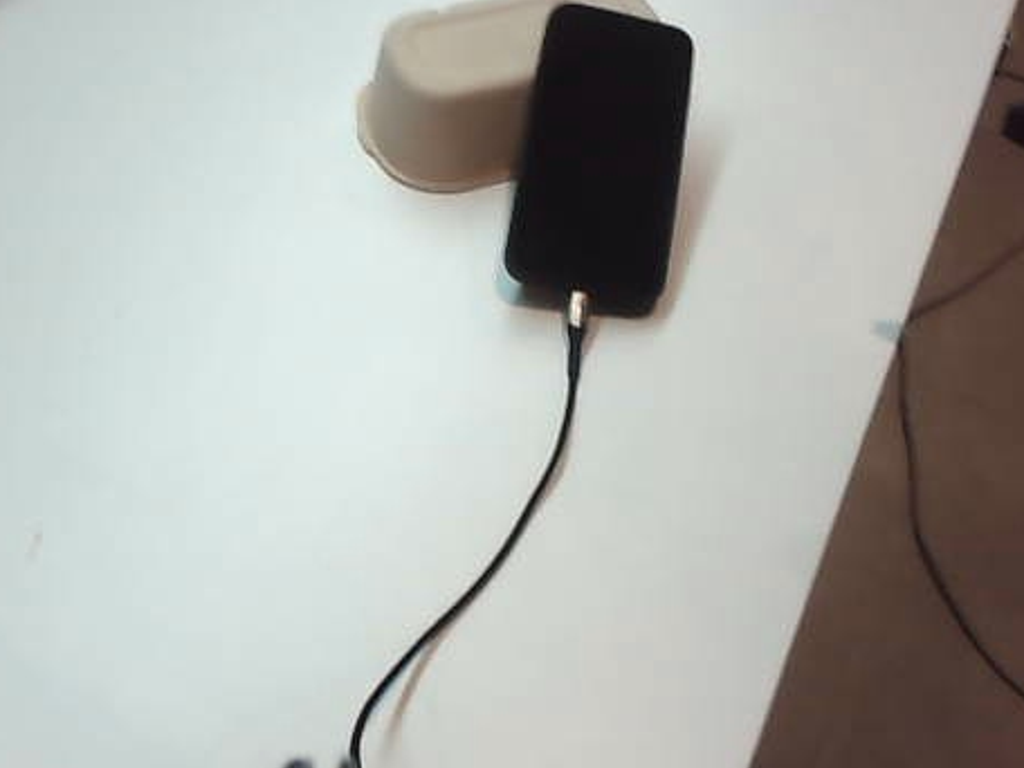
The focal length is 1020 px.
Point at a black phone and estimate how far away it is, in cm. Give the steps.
Position in the image: (598, 171)
Opposite edges: (523, 147), (678, 170)
Size in the image = sqrt((678 - 523)**2 + (170 - 147)**2) = 157 px
Real size ~ 8.1 cm
Depth = focal length * real size / size in the image = 1020 * 8.1 / 157 = 52.6 cm
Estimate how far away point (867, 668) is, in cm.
115.2
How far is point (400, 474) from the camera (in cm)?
45.2
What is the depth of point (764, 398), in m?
0.475
